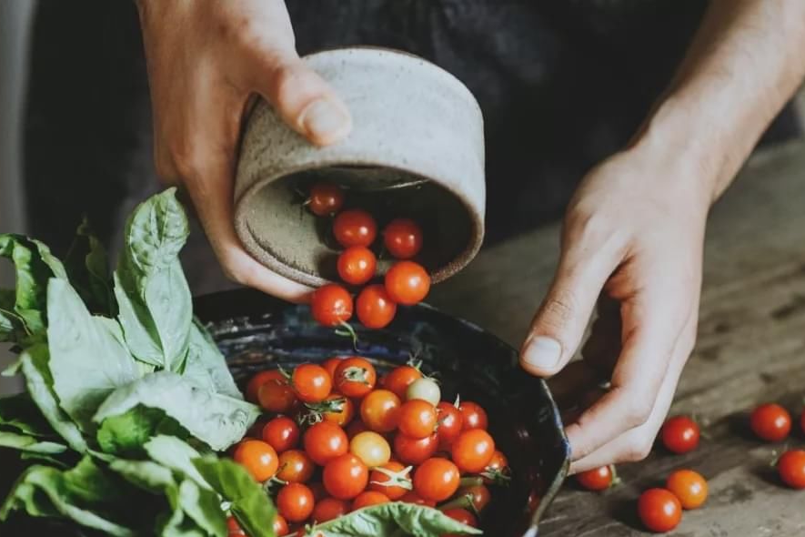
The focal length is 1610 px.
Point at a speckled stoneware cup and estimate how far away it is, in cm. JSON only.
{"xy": [371, 166], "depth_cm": 83.7}
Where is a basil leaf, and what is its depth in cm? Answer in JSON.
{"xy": [183, 407], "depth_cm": 79.3}
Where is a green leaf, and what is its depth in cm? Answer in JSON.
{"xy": [155, 282], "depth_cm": 83.4}
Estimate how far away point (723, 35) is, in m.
1.004
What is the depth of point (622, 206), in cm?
90.3
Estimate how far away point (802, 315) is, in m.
1.077
